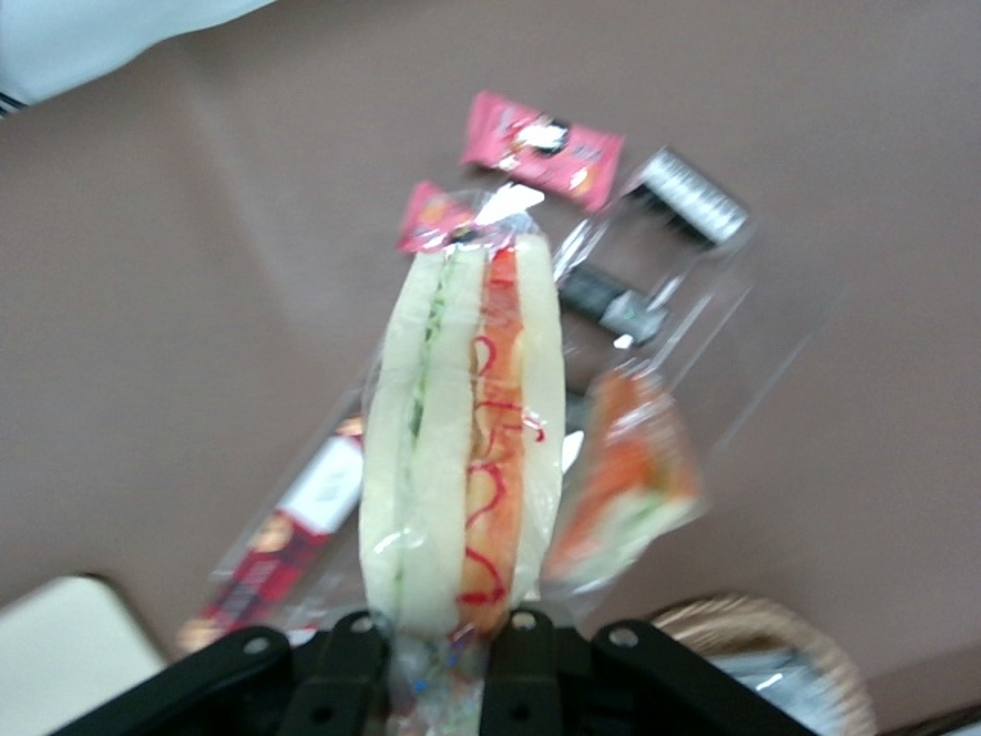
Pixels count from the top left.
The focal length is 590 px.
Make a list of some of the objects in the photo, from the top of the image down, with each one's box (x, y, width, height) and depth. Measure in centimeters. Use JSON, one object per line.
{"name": "pink snack packet", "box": [461, 90, 163, 122], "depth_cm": 46.5}
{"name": "black wrapped snack", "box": [627, 147, 124, 103], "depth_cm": 38.9}
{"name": "pink snack packet", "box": [397, 181, 77, 72], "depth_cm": 47.2}
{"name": "black wrapped snack", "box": [559, 264, 108, 83], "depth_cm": 39.9}
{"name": "red snack package", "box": [178, 419, 185, 233], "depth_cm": 46.0}
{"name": "white plastic object", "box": [0, 577, 166, 159], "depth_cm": 58.3}
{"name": "woven basket", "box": [650, 595, 227, 141], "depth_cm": 53.6}

